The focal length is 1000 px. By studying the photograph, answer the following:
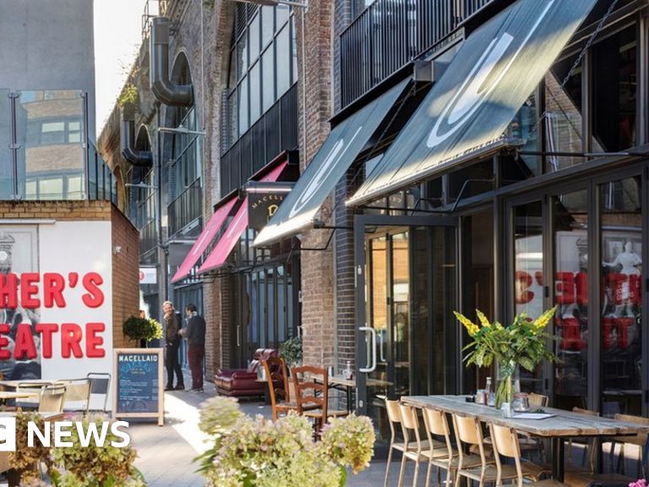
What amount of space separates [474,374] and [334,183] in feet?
8.37

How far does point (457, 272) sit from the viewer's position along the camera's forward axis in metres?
10.5

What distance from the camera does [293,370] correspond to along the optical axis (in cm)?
1089

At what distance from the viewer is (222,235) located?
19069 millimetres

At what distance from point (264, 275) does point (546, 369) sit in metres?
11.1

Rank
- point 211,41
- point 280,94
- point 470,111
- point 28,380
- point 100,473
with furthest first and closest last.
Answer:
1. point 211,41
2. point 280,94
3. point 28,380
4. point 470,111
5. point 100,473

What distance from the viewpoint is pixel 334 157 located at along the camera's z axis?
10956 mm

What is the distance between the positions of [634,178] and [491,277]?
133 inches

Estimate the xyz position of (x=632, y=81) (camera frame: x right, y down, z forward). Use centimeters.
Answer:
(217, -114, 708)

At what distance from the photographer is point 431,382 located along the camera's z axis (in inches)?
418

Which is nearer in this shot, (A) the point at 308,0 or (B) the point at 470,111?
(B) the point at 470,111

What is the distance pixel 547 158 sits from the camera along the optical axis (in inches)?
333

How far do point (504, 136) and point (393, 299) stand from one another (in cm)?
532

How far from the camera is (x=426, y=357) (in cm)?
1068

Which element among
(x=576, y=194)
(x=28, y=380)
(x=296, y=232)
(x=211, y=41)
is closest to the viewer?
(x=576, y=194)

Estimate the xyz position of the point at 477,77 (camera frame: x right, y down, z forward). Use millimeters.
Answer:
(1122, -1221, 7383)

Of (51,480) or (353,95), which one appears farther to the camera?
(353,95)

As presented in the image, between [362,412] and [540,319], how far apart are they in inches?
143

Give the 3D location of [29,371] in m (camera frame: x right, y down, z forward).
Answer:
(-4.05, 1.76, 13.72)

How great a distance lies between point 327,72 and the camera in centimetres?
1344

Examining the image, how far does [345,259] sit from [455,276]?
201 centimetres

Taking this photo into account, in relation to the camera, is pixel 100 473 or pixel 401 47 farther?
pixel 401 47

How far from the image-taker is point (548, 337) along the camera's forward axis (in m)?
8.36
